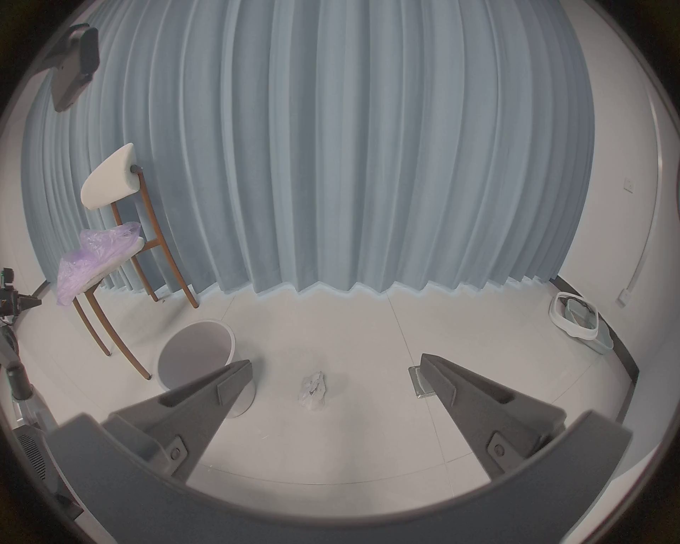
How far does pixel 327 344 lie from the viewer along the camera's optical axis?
67.1 centimetres

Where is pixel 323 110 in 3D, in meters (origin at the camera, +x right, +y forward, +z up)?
(-0.054, 0.527, 0.583)

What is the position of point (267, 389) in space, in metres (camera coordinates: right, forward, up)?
(-0.230, 0.507, -0.375)

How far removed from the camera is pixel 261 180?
0.65 metres

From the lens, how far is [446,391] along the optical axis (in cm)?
6.9

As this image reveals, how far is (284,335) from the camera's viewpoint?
695 millimetres

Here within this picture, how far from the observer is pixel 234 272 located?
858 mm

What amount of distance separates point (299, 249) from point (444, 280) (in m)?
0.77

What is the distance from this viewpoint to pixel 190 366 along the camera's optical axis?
415 mm

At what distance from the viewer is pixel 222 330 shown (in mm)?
436

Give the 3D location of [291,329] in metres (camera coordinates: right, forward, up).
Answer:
(-0.196, 0.726, -0.234)

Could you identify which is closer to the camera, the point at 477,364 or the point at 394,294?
the point at 477,364

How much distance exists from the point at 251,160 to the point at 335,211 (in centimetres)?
38.5

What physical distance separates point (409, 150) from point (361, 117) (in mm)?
210

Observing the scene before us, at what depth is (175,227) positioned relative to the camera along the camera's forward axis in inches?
25.76

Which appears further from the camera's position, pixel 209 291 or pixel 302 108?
pixel 209 291

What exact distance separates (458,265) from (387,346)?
572 millimetres

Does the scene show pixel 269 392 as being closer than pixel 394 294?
Yes

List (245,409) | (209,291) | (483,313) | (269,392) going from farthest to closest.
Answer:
(209,291) → (483,313) → (269,392) → (245,409)

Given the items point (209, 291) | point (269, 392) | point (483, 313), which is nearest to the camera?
point (269, 392)

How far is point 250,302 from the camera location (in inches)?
33.65

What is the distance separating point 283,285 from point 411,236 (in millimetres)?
696

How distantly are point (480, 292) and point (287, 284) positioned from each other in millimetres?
1117
